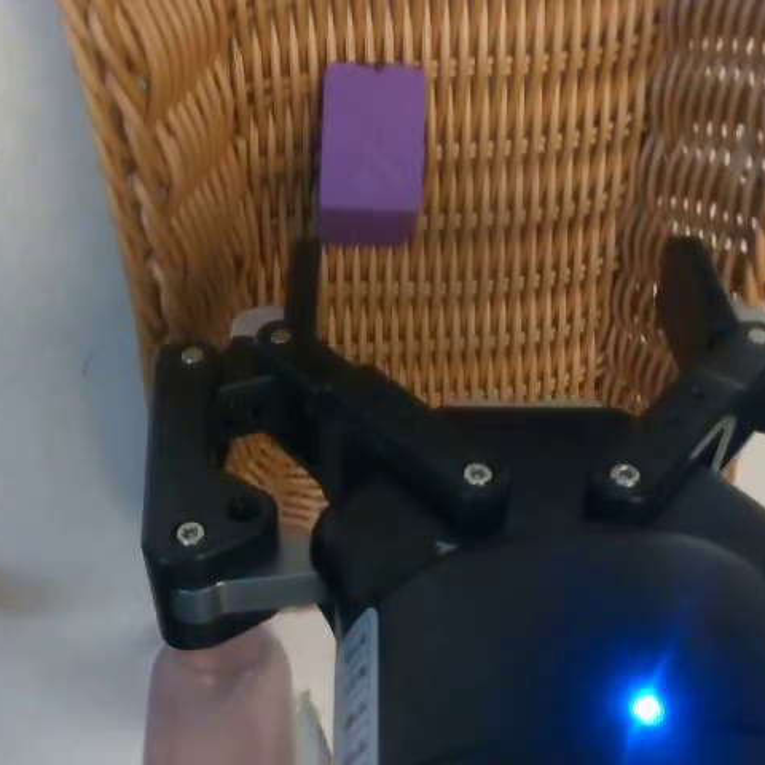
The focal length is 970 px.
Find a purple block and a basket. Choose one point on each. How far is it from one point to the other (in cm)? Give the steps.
Purple block: pixel (373, 104), depth: about 28.5 cm
Basket: pixel (600, 128), depth: about 31.5 cm
Gap across the image: about 7.4 cm
Depth gap = 31.5 - 28.5 = 3.0 cm
Total distance = sqrt(gap across the image^2 + depth gap^2) = sqrt(7.4^2 + 3.0^2) = 8.0 cm
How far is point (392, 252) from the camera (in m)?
0.331
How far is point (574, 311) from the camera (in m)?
0.356
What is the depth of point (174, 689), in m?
0.433
